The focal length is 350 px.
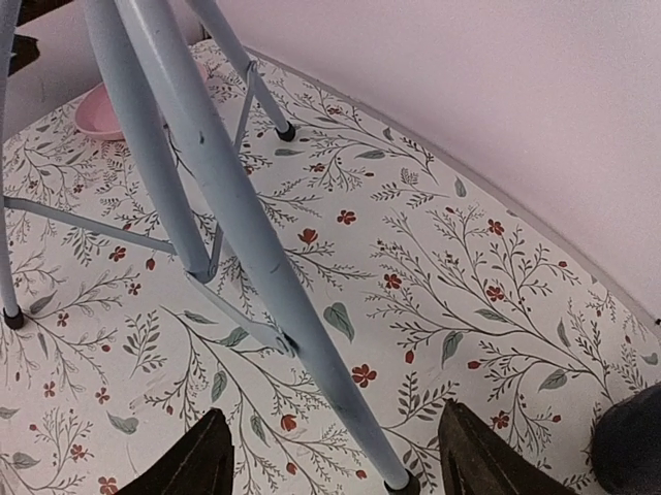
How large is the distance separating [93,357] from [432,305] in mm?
272

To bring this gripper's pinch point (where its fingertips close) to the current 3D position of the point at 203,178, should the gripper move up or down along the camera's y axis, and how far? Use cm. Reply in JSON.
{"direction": "up", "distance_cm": 6.9}

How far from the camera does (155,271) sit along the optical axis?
0.272 metres

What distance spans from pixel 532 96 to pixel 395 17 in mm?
175

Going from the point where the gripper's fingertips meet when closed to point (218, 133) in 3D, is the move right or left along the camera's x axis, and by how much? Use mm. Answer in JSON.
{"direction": "left", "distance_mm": 30}

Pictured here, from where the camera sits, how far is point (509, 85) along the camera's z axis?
0.943ft

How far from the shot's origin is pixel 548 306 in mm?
267

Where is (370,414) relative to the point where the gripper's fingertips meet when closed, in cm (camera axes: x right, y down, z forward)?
(1.4, 1.7, 3.9)

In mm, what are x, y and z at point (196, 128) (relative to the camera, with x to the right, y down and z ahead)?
(-33, -29, 79)

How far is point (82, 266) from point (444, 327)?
32.0 cm

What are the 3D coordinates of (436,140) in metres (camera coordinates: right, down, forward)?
(0.123, -0.123, 0.389)

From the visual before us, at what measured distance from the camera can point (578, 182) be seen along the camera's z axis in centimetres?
28.4

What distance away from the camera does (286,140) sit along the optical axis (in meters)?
0.377

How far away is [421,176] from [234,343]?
9.60 inches

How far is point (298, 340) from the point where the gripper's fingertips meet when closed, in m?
0.029

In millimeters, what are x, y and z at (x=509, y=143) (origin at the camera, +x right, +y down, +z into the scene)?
(186, -106, 326)

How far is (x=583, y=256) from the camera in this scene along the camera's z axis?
304mm

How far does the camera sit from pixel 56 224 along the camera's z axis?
0.296 meters

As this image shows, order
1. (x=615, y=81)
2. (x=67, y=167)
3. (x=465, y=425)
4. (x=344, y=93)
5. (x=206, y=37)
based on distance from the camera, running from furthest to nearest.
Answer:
(x=206, y=37)
(x=344, y=93)
(x=67, y=167)
(x=615, y=81)
(x=465, y=425)

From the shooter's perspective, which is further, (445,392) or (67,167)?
(67,167)

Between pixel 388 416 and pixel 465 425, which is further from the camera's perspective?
pixel 388 416

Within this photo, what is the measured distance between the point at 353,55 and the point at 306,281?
312 millimetres

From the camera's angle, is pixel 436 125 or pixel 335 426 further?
pixel 436 125

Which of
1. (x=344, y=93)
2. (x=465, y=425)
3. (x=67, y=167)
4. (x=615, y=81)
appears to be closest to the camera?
(x=465, y=425)

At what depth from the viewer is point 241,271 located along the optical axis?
0.277m

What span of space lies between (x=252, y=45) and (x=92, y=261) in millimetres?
476

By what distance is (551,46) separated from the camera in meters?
0.233
